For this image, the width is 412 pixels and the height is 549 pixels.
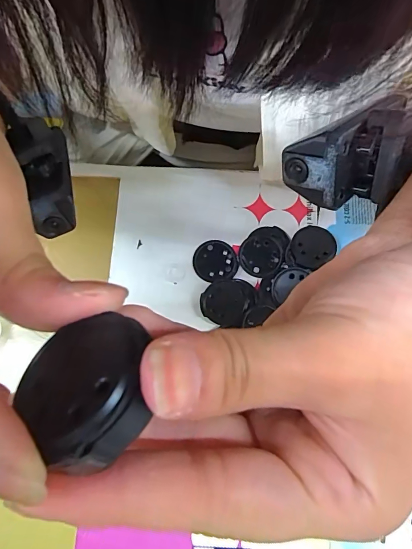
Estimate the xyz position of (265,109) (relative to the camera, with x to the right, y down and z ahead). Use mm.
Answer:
(31, -85, 188)

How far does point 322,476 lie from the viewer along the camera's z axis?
0.269 ft

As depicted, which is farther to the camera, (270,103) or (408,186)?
(270,103)

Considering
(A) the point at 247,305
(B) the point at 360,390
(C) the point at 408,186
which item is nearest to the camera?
(B) the point at 360,390

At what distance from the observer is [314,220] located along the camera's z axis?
0.258 meters

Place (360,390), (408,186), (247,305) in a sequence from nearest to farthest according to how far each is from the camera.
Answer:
1. (360,390)
2. (408,186)
3. (247,305)

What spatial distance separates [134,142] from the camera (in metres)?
0.299

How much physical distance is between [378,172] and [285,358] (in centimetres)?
10.5

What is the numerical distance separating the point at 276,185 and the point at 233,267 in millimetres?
69

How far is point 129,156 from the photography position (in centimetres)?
31.0

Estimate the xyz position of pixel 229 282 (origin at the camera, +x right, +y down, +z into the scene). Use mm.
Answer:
(16, 5, 249)

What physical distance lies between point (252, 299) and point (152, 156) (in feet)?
0.520

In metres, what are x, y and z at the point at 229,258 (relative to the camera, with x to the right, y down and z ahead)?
(0.016, -0.011, 0.253)

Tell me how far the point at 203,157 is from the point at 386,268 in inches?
9.58

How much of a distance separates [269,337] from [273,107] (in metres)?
0.144

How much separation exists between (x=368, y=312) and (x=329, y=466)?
0.036 metres

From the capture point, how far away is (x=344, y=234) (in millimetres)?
257

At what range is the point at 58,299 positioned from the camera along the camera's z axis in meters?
0.080

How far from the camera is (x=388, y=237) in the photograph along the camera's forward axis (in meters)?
0.112

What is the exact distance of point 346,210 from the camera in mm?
258

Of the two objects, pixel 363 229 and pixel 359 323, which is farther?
pixel 363 229

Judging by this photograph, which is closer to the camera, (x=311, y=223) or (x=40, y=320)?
(x=40, y=320)

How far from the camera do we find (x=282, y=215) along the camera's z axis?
0.853 ft
